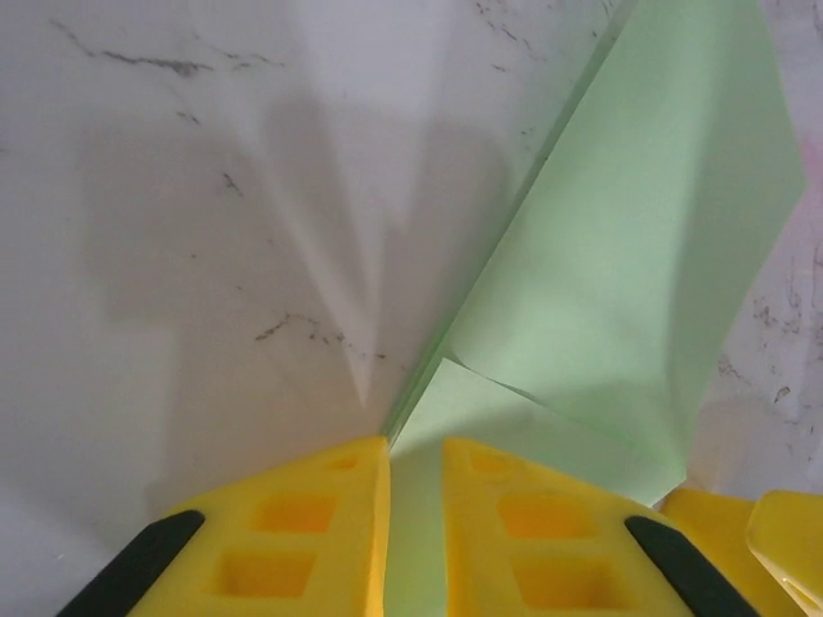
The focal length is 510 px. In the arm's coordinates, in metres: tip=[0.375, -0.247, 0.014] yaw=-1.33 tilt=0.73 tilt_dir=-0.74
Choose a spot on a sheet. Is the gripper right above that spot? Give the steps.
Sheet: at (630, 257)
Going straight down, the gripper lands at: (408, 459)
Gap right in the image ≈ 0.069 m
Gap up in the image ≈ 0.038 m
Image right, in the arm's axes = (cos(yaw), sin(yaw)) = (cos(-1.33), sin(-1.33)) = (0.238, -0.971)
Image up, in the arm's axes = (-sin(yaw), cos(yaw)) = (0.971, 0.238)
Move = gap right · image right + gap up · image up = 0.069 · (0.238, -0.971) + 0.038 · (0.971, 0.238) = (0.053, -0.058) m
Target = tip + move = (0.375, -0.247) + (0.053, -0.058) = (0.428, -0.305) m
Length of the move = √(0.053² + (-0.058)²) = 0.079 m
Lined up (within 0.02 m)? 0.079 ≥ 0.02, so no
